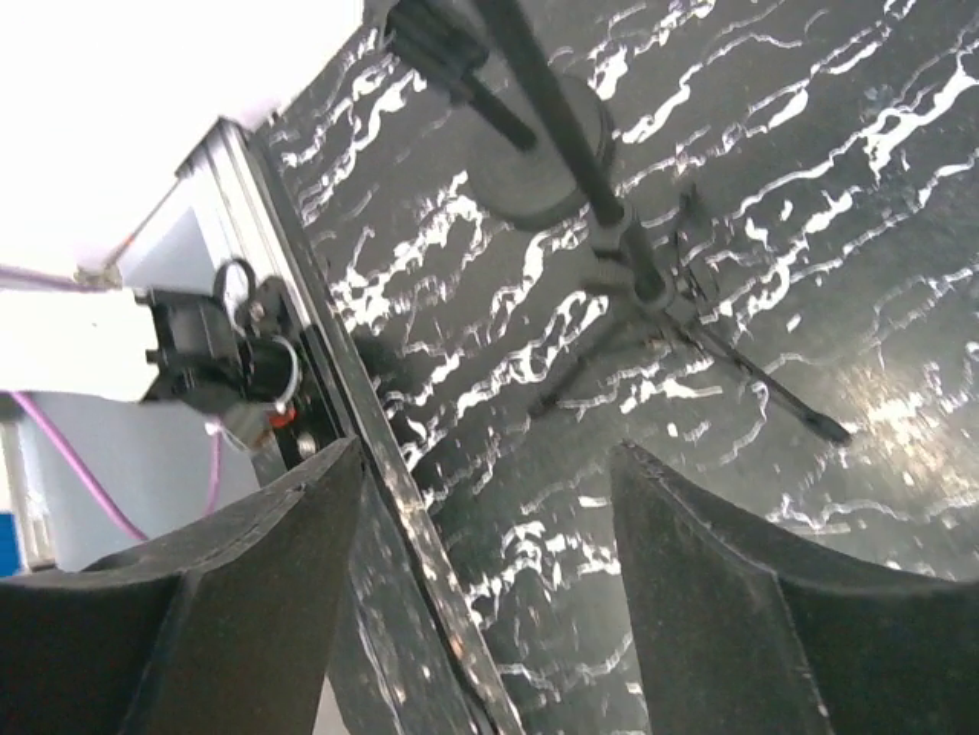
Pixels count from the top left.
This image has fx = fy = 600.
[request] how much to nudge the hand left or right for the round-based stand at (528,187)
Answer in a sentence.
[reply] For the fingers to line up with the round-based stand at (528,187), the hand should shift 28 millimeters to the right.
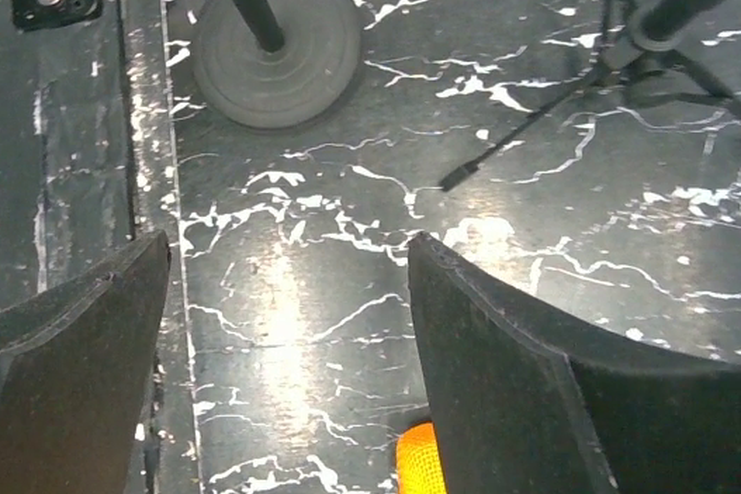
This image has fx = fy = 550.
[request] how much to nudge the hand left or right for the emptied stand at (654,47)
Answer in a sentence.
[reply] For the fingers to line up with the emptied stand at (654,47), the hand should shift 158 millimeters to the right.
